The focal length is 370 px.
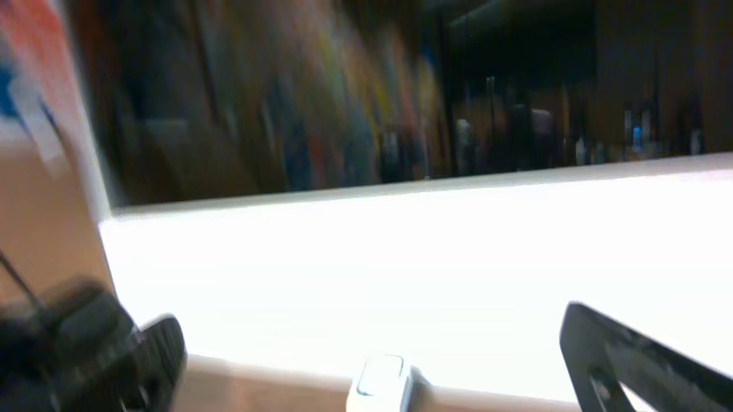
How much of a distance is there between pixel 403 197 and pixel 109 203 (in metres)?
0.837

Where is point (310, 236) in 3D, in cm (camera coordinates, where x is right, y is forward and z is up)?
(-10.2, 73.1, -6.3)

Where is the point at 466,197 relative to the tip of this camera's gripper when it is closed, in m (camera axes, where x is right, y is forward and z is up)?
(0.168, 0.508, 0.046)

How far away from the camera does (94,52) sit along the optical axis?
3.180ft

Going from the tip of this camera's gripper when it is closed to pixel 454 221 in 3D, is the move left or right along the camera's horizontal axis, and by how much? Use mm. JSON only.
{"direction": "right", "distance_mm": 151}

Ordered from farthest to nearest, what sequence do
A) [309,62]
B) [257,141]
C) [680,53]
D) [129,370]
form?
[257,141]
[309,62]
[680,53]
[129,370]

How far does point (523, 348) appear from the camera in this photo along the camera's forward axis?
2.007 feet

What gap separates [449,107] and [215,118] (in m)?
0.561

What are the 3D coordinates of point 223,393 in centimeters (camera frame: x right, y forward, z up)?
(-30.0, 79.5, -40.7)

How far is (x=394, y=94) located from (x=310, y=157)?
23.1 cm

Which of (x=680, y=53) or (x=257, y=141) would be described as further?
(x=257, y=141)

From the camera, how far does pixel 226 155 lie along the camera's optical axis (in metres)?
0.915

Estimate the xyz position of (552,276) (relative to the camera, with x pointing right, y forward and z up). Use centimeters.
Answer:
(29.4, 57.3, -11.2)

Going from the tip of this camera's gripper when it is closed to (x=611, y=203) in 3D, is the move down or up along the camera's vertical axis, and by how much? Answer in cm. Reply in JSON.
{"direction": "up", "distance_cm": 3.7}

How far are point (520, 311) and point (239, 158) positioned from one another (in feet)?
2.275

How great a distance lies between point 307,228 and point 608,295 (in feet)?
1.692

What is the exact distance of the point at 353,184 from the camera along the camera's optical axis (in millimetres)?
812

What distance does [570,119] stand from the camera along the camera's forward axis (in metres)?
0.652

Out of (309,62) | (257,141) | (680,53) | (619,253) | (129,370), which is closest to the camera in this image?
(129,370)

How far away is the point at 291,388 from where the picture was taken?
77.5 cm

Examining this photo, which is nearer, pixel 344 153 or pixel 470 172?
pixel 470 172

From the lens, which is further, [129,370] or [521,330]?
[521,330]

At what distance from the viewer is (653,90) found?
0.604 meters

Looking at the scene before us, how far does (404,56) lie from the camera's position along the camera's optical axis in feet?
2.394

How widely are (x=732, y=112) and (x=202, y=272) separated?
1.038 m

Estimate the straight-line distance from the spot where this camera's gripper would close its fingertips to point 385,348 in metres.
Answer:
0.667

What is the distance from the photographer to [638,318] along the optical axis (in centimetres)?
53.9
